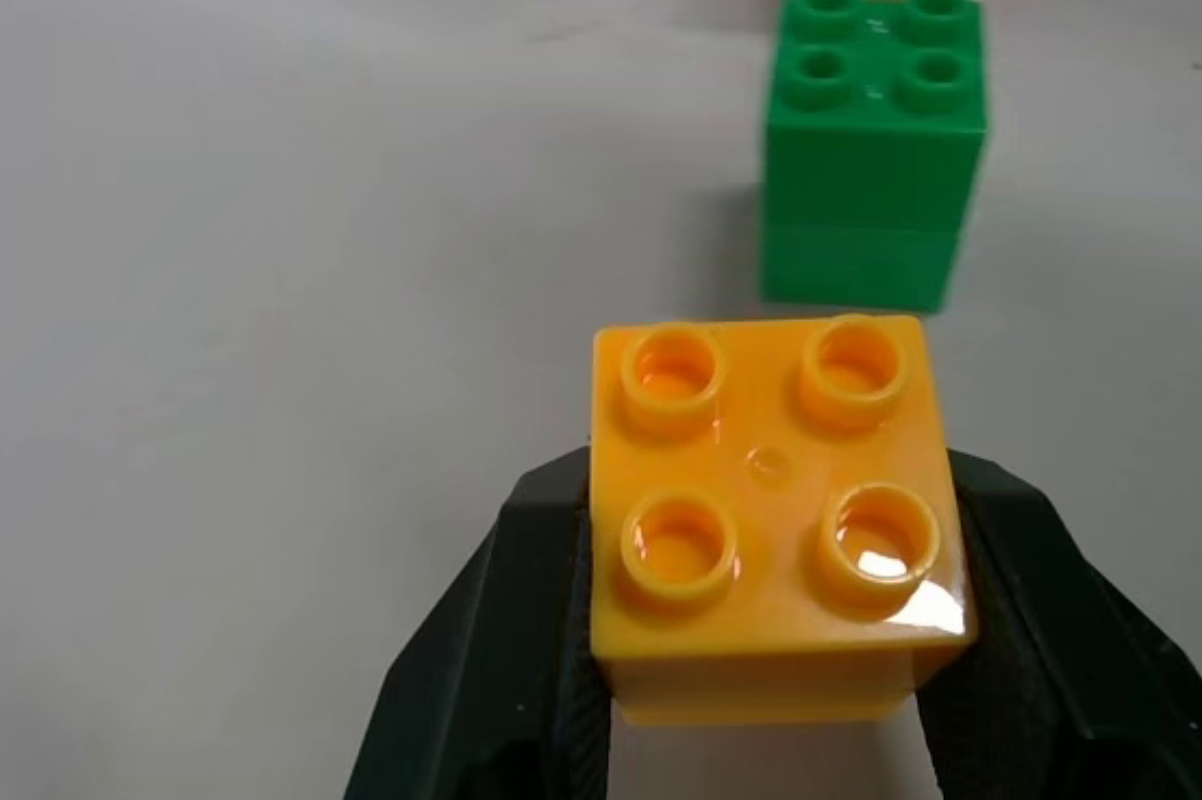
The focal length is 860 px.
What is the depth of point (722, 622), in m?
0.07
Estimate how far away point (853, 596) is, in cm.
7.2
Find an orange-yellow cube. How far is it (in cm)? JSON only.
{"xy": [777, 546], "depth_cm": 7.6}
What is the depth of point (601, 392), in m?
0.09
